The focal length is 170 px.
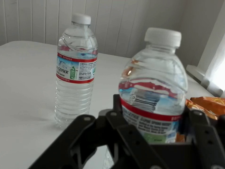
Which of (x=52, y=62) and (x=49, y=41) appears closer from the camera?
(x=52, y=62)

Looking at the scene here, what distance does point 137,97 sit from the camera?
132mm

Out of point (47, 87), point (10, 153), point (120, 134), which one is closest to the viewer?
point (120, 134)

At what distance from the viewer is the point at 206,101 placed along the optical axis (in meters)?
0.46

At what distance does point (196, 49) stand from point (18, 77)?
77.9cm

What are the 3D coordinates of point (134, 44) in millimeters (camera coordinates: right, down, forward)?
(141, -256, 1107)

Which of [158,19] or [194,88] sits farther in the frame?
[158,19]

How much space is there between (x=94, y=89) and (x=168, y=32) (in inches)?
14.33

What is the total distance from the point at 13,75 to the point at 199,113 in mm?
471

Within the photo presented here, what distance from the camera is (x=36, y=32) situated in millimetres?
1112

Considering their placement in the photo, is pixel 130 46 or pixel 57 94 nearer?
pixel 57 94

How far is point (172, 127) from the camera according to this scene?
0.13 meters

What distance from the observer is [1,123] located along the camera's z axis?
0.30m

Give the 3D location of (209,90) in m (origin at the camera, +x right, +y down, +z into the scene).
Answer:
(0.364, 0.023, 0.643)

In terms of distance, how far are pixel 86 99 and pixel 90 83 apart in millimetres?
29

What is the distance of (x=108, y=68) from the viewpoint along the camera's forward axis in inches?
25.35

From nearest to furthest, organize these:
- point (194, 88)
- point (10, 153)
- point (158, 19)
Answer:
point (10, 153) < point (194, 88) < point (158, 19)

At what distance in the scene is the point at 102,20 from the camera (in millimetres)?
1055

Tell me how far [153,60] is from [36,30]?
1.15 m

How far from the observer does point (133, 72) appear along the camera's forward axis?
13.7 centimetres

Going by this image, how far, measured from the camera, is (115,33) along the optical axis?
1080mm

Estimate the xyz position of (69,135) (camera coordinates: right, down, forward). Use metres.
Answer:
(-0.026, 0.030, 0.101)

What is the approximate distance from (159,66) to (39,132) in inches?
9.78
